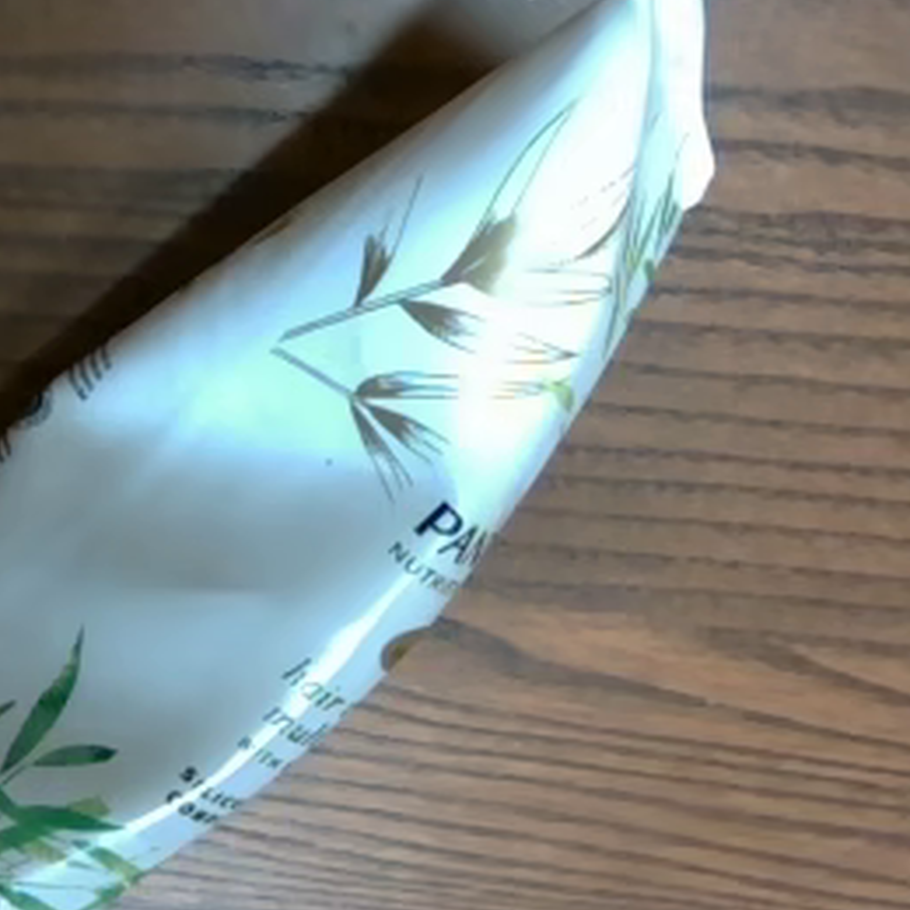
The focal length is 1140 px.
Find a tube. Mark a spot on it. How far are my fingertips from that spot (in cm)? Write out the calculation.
Where the fingertips would meet: pixel (397, 813), depth ≈ 9.5 cm
Tube: pixel (204, 544), depth ≈ 14.7 cm
Forward = object depth - fingertip depth = 14.7 - 9.5 = 5.2 cm
Right of the fingertips ≈ -2.5 cm
Down from the fingertips ≈ -1.7 cm
Distance = √(forward² + right² + down²) = √(5.2² + (-2.5)² + (-1.7)²) = 6.0 cm
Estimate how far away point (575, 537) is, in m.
0.205
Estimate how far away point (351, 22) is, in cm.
17.4
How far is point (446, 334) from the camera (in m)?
0.132
